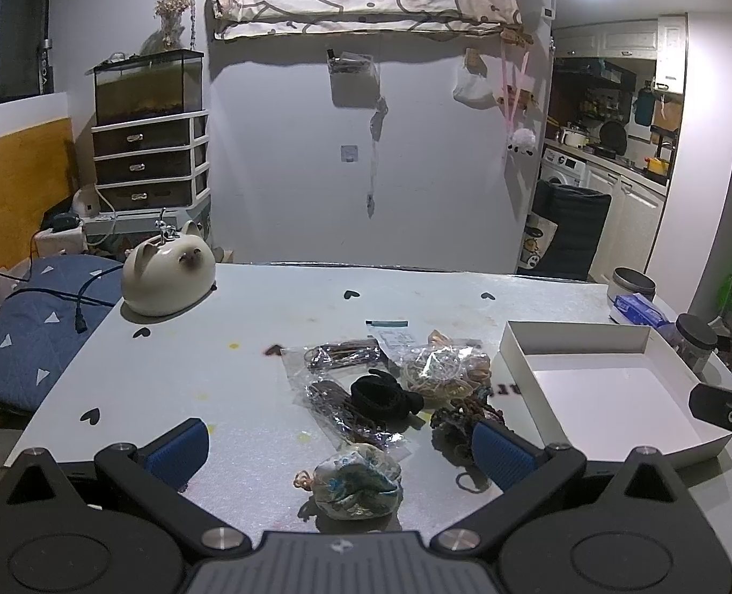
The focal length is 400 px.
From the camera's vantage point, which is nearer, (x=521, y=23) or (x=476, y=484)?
(x=476, y=484)

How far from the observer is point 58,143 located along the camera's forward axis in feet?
3.37

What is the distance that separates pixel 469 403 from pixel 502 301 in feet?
1.15

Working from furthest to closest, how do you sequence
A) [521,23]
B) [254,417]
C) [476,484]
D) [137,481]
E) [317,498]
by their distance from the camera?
[521,23], [254,417], [476,484], [317,498], [137,481]

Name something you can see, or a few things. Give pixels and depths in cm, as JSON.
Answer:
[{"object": "cat-shaped pot", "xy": [168, 279], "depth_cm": 57.5}, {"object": "table", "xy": [245, 367], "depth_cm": 51.0}, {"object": "white box", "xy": [605, 383], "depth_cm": 52.7}, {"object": "black scrunchie", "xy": [380, 394], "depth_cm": 45.5}, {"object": "floral scrunchie", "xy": [353, 483], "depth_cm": 32.1}]

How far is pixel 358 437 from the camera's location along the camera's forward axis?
405mm

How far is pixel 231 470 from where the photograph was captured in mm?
365

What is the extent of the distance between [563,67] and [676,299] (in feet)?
7.25

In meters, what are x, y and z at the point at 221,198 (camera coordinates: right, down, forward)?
(-0.497, -0.354, 1.312)

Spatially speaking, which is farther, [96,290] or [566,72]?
[566,72]

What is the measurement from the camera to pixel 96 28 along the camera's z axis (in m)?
0.92

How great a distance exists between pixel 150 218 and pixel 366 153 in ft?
2.33

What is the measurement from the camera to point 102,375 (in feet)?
1.51

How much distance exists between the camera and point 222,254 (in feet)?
4.50

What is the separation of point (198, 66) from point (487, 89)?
936 mm

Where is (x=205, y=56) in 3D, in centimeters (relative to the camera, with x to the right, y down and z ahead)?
(-50.3, -80.2, 106.0)

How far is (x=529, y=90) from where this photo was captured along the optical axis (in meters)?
1.17

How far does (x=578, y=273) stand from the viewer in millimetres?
1607
